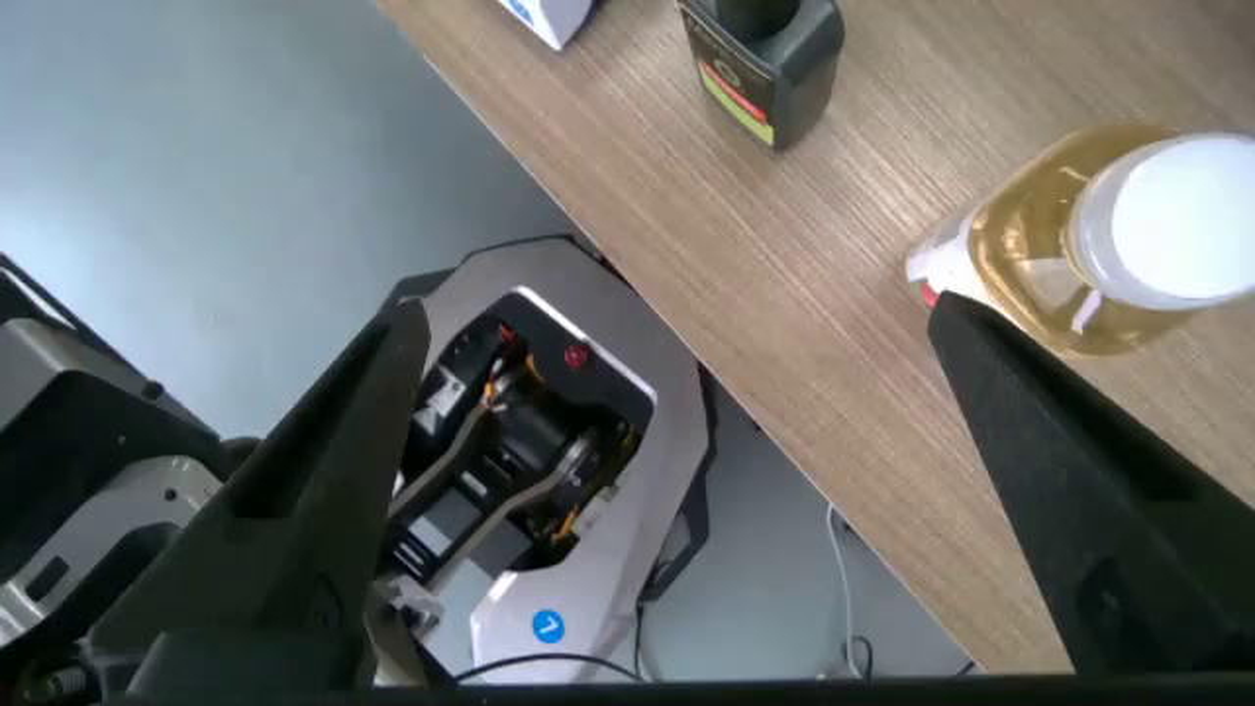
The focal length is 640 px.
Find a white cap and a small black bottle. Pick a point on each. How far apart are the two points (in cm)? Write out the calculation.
White cap: pixel (1165, 206), depth ≈ 14.2 cm
Small black bottle: pixel (765, 42), depth ≈ 23.3 cm
Gap across the image ≈ 10.7 cm
Depth gap = 23.3 - 14.2 = 9.1 cm
Distance = √(gap across the image² + depth gap²) = √(10.7² + 9.1²) = 14.0 cm
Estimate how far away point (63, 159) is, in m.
1.328
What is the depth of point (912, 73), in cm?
33.1
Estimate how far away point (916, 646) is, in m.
1.021
